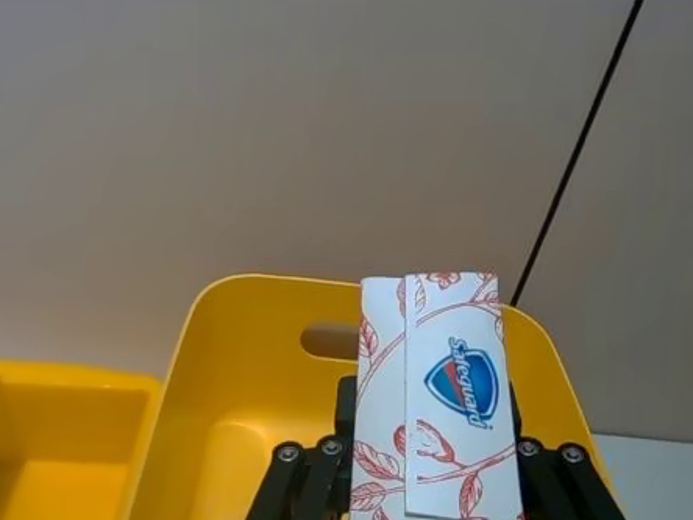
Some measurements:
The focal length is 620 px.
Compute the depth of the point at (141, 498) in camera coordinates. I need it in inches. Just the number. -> 10
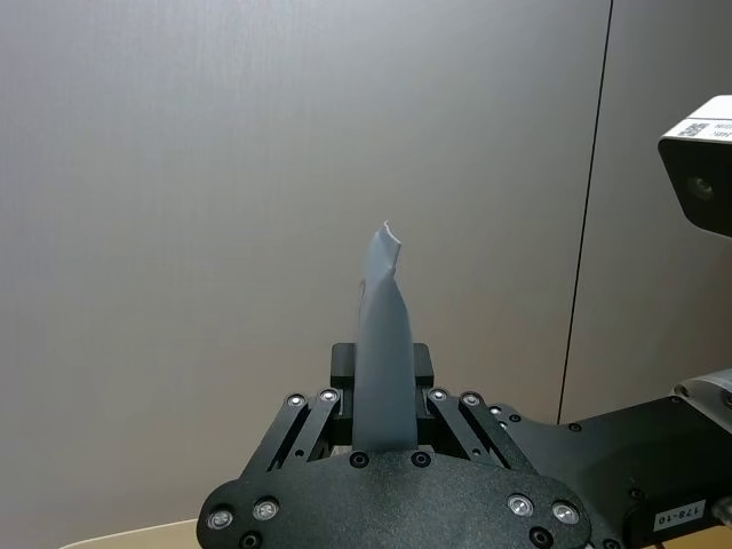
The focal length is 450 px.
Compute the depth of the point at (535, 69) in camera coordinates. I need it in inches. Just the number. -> 21
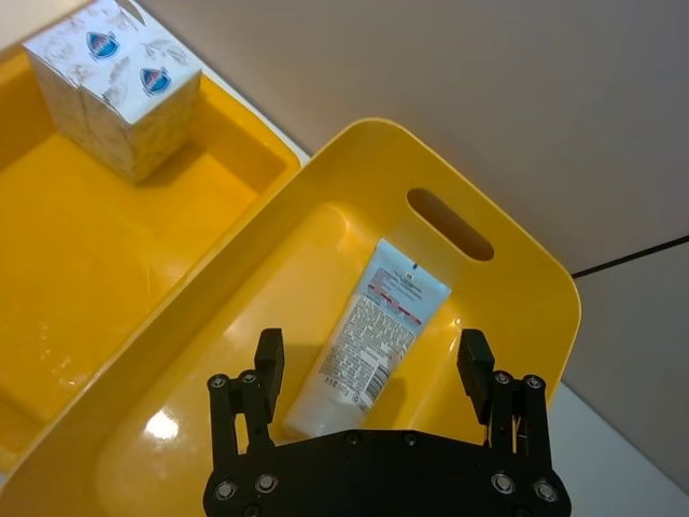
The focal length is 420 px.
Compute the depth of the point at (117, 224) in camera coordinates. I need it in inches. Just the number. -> 12
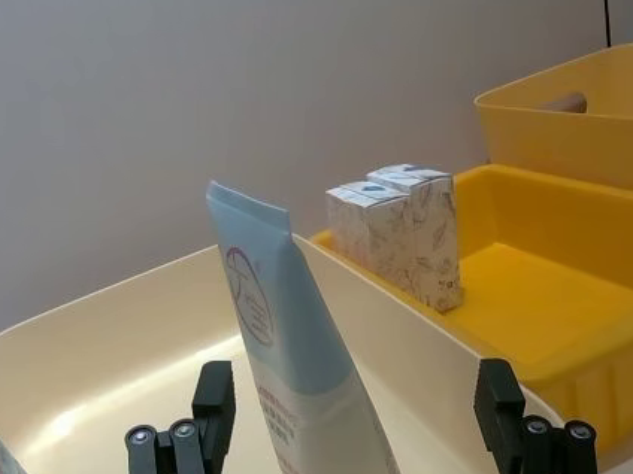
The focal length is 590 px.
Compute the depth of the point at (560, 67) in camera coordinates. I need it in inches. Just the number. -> 21
